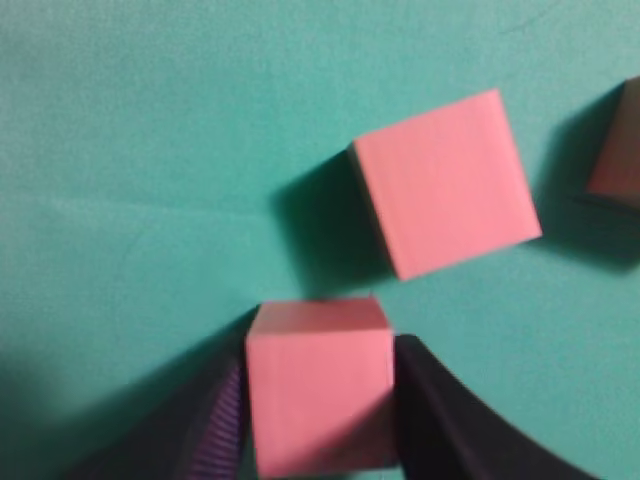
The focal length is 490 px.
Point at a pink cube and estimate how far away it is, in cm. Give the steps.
Location: (445, 180)
Edges: (374, 210), (519, 161)
Apparent size = √((519 − 374)² + (210 − 161)²) = 153 px
Physical size ≈ 3.0 cm
Depth = focal length × physical size / apparent size = 490 × 3.0 / 153 = 9.6 cm
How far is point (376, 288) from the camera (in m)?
0.132
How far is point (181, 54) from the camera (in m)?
0.126
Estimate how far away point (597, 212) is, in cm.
12.9
